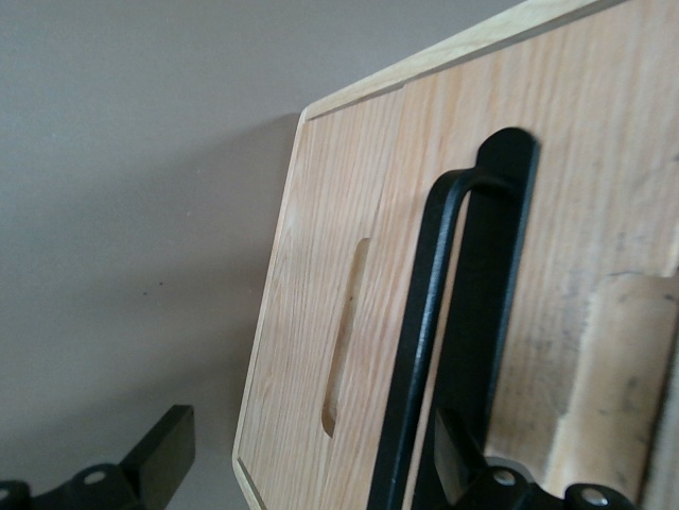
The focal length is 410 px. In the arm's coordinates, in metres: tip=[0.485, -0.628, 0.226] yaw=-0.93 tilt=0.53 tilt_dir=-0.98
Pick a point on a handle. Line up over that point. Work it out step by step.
Handle: at (423, 320)
Where the gripper would land: (197, 281)
Error right in the image ≈ 0.033 m
Error up in the image ≈ 0.032 m (measured parallel to the ground, though from here the point appears below the landing spot)
Image right, in the arm's axes = (cos(yaw), sin(yaw)) = (cos(-0.93), sin(-0.93)) = (0.598, -0.802)
Image up, in the arm's axes = (-sin(yaw), cos(yaw)) = (0.802, 0.598)
Move = error right × image right + error up × image up = 0.033 × (0.598, -0.802) + 0.032 × (0.802, 0.598) = (0.045, -0.007) m
Goal = tip + move = (0.485, -0.628) + (0.045, -0.007) = (0.530, -0.635) m
Length of the move = √(0.045² + (-0.007)²) = 0.046 m
Lined up before moving (within 0.02 m)? 0.046 ≥ 0.02, so no
